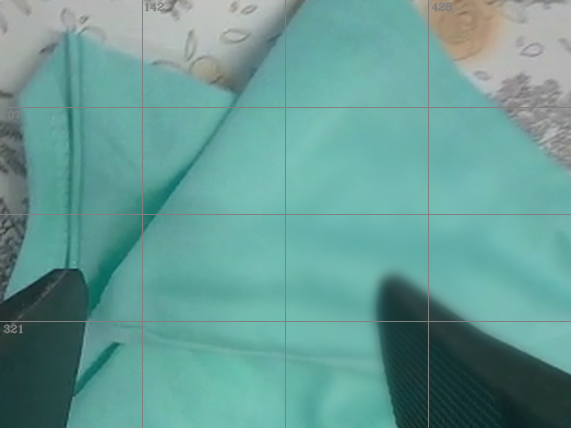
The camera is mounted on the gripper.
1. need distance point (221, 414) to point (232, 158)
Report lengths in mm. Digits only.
102
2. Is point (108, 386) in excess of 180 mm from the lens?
Yep.
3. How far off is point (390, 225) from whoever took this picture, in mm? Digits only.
255
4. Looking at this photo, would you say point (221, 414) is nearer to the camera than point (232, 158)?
Nope.
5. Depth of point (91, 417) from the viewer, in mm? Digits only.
247
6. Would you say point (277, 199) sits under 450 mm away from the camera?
Yep.
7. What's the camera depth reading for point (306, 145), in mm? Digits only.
230
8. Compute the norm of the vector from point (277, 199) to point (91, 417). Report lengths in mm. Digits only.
100
